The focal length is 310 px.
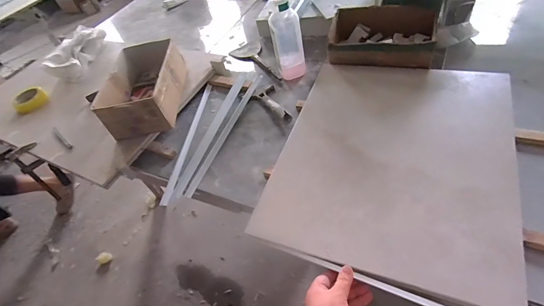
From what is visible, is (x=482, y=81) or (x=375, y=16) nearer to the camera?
(x=482, y=81)

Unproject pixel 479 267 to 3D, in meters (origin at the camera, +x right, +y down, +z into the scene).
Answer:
(0.312, 0.172, 0.464)

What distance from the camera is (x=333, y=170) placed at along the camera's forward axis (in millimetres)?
638

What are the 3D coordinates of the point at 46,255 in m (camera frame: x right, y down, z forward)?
(-1.243, 0.562, 1.690)

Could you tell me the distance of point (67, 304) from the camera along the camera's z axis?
4.915 feet

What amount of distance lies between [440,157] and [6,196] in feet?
7.02

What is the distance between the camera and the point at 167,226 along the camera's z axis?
166.3 cm

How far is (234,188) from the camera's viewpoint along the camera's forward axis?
2.259ft

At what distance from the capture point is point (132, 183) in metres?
1.81

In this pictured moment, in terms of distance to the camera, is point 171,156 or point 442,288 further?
point 171,156

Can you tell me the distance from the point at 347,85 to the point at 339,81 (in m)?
0.02

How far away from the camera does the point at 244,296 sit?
1.37m

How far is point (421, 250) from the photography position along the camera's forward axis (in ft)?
1.62

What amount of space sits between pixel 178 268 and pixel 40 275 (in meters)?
0.77

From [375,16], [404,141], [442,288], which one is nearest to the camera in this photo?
[442,288]

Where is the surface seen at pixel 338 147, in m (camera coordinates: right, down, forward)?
(0.143, -0.011, 0.664)

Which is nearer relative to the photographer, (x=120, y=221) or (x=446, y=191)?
(x=446, y=191)

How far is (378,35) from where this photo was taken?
33.74 inches

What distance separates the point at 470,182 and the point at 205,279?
1240mm

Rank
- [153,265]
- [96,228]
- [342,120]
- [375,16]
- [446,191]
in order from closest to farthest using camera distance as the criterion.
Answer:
1. [446,191]
2. [342,120]
3. [375,16]
4. [153,265]
5. [96,228]

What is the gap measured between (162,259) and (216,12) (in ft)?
4.23

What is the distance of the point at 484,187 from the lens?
54.0 centimetres

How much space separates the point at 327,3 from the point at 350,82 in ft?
1.12
